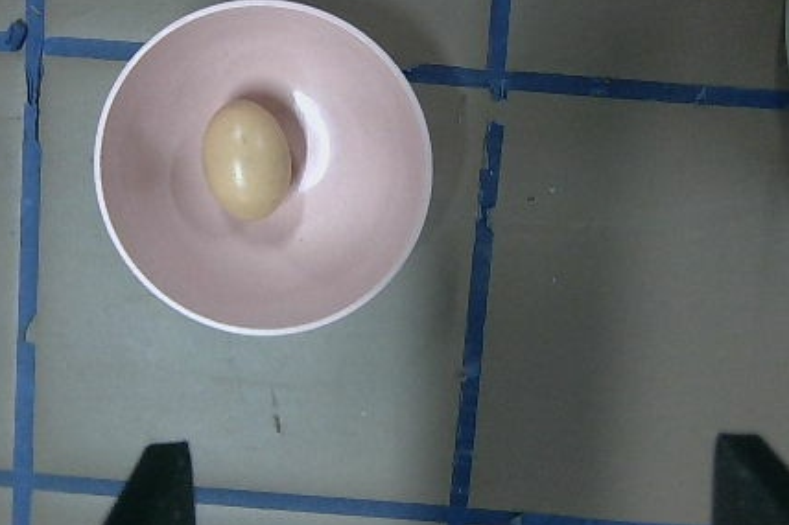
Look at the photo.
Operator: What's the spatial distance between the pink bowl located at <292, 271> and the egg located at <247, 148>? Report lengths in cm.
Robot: approx 6.8 centimetres
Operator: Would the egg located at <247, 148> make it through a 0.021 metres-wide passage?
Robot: no
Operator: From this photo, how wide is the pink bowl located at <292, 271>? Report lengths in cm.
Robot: 14.8 centimetres
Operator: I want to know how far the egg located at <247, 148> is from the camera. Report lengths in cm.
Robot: I'd say 40.2 centimetres.
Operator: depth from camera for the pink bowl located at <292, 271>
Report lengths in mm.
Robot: Roughly 424 millimetres.
